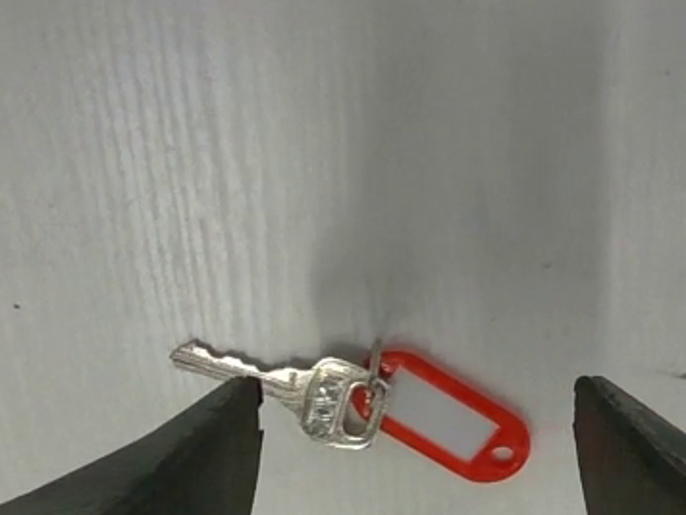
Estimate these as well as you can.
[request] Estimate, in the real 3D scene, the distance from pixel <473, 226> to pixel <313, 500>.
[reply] That's roughly 8.4 cm.
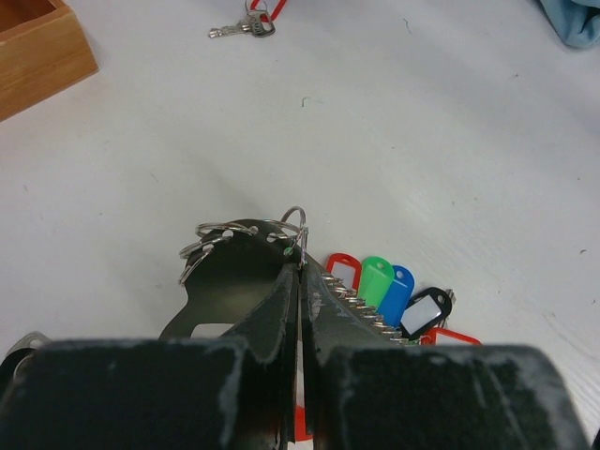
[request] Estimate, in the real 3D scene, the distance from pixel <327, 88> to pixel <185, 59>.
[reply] That's roughly 10.8 cm.
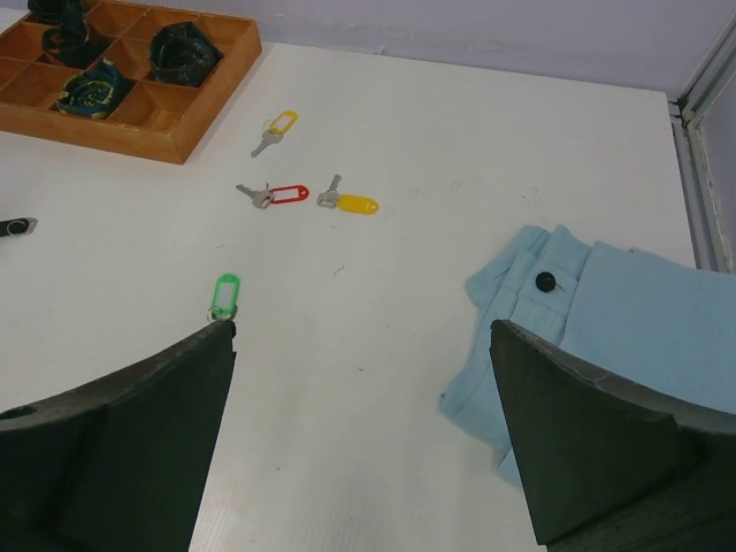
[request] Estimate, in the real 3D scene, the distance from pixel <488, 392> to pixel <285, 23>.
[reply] That's roughly 63.4 cm.
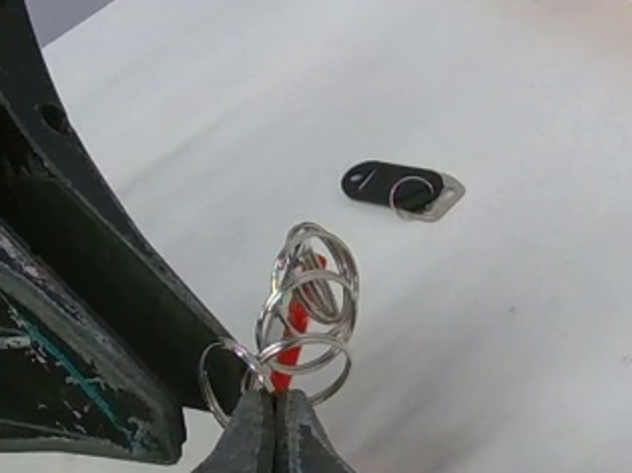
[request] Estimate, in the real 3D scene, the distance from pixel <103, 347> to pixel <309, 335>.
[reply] That's roughly 3.8 cm.
